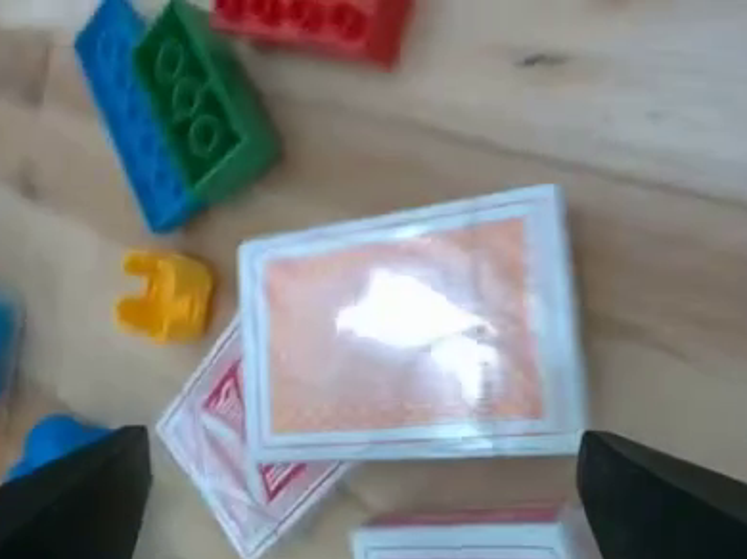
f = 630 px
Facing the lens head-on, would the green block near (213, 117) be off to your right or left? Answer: Right.
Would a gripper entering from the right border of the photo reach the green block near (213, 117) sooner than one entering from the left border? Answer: No.
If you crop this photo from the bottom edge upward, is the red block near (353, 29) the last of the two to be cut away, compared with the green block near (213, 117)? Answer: Yes.
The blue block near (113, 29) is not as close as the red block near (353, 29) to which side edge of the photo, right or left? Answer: Right.
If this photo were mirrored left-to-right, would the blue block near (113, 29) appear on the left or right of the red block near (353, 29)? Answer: Right.
